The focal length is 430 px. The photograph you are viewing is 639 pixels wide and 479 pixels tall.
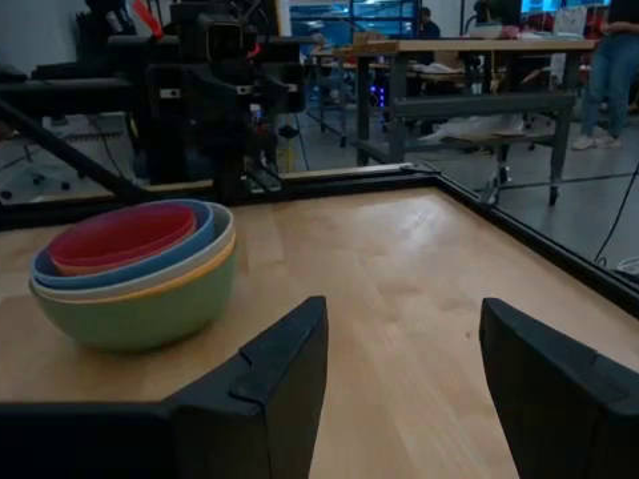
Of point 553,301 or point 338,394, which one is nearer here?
point 338,394

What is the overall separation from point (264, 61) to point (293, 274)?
26.9 centimetres

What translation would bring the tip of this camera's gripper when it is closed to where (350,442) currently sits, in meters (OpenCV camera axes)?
(0.001, 0.113, 0.171)

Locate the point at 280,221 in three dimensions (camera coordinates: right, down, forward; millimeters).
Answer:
(-57, -27, 656)

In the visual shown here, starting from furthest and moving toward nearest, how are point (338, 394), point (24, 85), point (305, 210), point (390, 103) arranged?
1. point (390, 103)
2. point (24, 85)
3. point (305, 210)
4. point (338, 394)

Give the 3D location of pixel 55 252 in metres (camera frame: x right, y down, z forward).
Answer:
(-0.224, 0.011, 0.387)

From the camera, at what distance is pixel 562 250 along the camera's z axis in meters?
0.484

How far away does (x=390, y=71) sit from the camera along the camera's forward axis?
2.477m

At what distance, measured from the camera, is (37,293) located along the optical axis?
1.146 feet

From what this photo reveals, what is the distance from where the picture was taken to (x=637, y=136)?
4658 millimetres

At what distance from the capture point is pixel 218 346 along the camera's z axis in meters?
0.380

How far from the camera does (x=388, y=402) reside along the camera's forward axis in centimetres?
30.8

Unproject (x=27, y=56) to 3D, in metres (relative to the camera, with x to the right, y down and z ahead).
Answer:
(-2.841, -1.787, 4.456)

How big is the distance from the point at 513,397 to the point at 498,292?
0.388 meters

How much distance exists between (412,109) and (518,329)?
2628 millimetres

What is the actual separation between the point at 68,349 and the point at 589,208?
317.9 cm

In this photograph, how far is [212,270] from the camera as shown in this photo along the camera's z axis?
0.373m

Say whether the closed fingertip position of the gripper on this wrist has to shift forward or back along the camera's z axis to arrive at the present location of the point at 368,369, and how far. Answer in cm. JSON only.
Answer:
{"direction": "forward", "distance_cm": 23.5}

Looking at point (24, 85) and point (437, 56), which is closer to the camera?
point (24, 85)

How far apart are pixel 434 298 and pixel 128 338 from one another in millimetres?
282

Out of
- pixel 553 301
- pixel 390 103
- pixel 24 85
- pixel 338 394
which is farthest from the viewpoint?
pixel 390 103

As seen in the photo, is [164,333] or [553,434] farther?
[164,333]

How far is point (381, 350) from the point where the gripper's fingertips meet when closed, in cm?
26.8

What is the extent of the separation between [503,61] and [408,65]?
0.831 meters

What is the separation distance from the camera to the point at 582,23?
4.199 m

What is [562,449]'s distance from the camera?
2.51 inches

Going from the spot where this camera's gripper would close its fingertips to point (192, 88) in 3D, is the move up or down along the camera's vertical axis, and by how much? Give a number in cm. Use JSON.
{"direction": "up", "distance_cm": 18.8}
